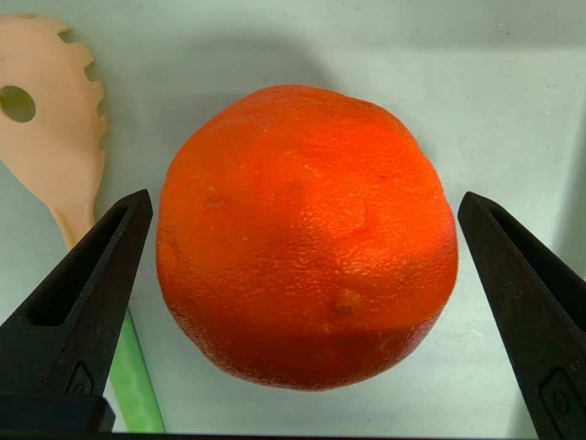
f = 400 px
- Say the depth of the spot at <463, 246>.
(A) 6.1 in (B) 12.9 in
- A
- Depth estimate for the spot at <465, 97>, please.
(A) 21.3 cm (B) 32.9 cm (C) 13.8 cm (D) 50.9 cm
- C
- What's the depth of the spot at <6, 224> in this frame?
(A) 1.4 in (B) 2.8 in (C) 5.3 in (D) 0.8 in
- C
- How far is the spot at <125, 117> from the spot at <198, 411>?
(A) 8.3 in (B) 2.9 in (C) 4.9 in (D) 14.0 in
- C
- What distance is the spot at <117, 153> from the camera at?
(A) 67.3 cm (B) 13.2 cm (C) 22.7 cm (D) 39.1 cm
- B
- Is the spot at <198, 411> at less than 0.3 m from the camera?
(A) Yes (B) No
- A
